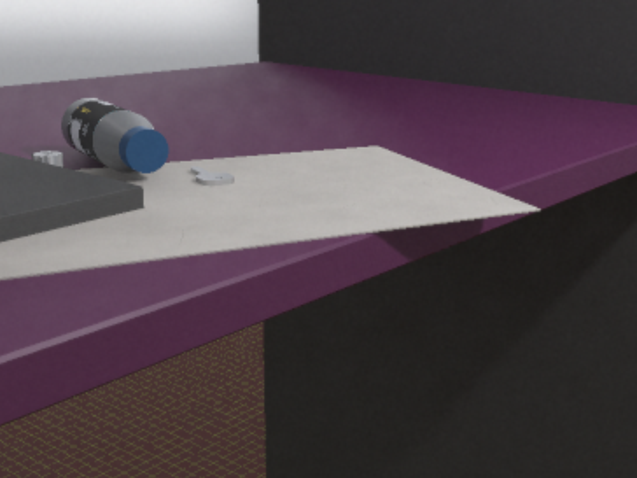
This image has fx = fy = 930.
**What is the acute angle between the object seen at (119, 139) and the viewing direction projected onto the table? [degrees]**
approx. 32 degrees

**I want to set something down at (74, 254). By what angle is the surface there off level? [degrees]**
approx. 0 degrees

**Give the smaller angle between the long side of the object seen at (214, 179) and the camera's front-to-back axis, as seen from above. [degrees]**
approx. 29 degrees

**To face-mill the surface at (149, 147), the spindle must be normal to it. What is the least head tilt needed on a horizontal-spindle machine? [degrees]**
approx. 0 degrees

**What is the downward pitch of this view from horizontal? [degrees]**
approx. 17 degrees

